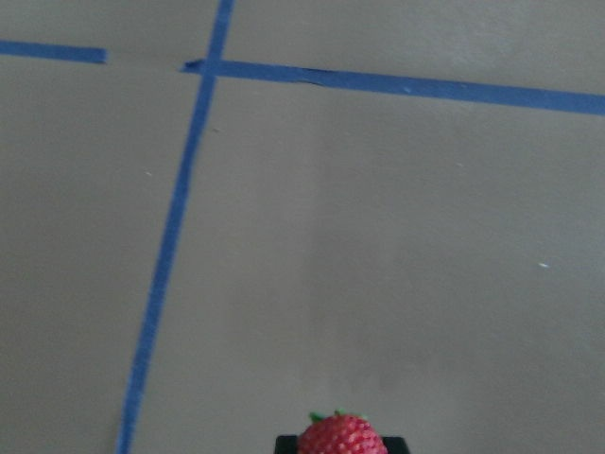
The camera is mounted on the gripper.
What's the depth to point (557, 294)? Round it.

0.20 metres

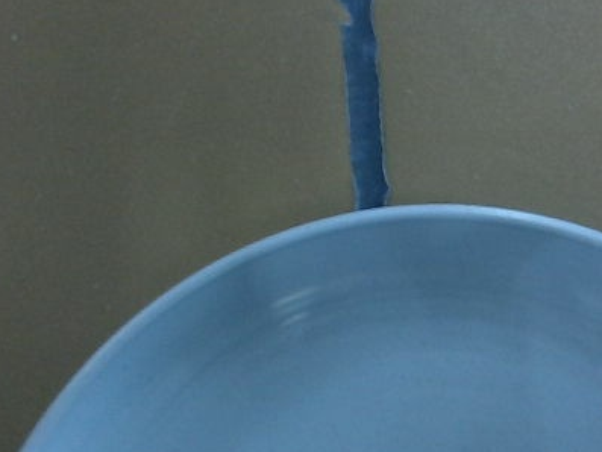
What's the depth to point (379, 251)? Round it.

0.16 metres

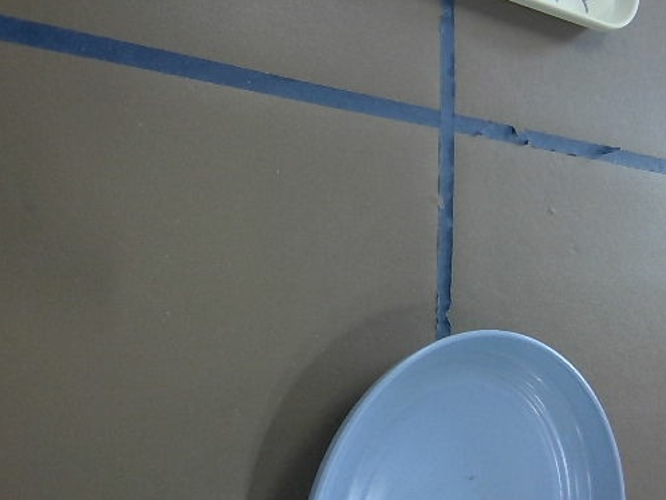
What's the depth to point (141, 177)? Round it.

0.25 metres

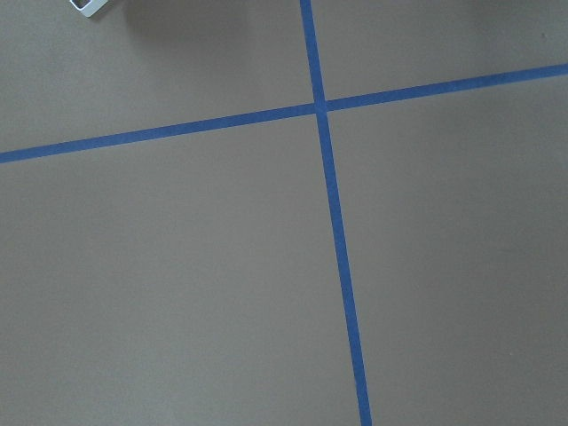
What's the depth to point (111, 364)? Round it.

0.39 metres

